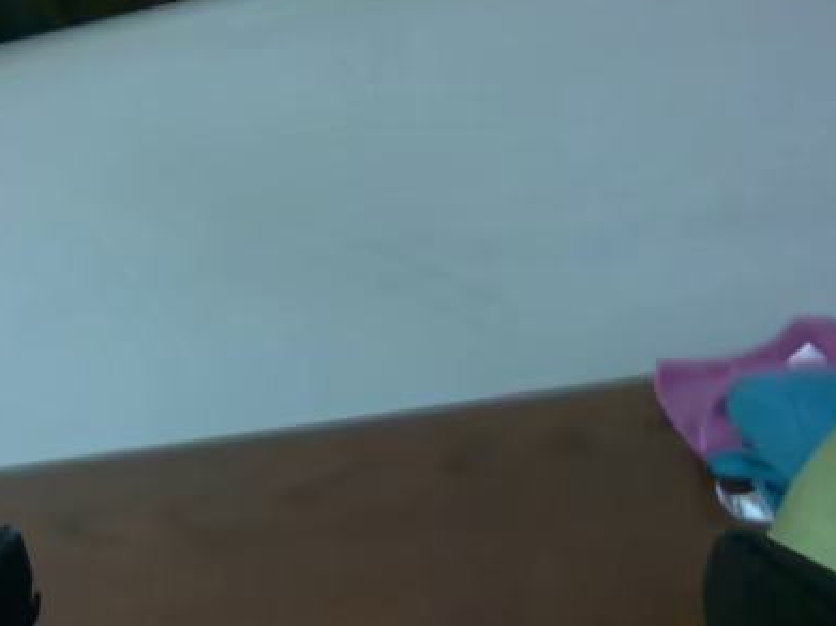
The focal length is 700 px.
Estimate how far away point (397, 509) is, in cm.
52.3
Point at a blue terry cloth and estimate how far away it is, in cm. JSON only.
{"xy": [789, 404], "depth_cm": 45.5}
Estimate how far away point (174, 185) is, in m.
0.61
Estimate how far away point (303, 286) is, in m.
0.64
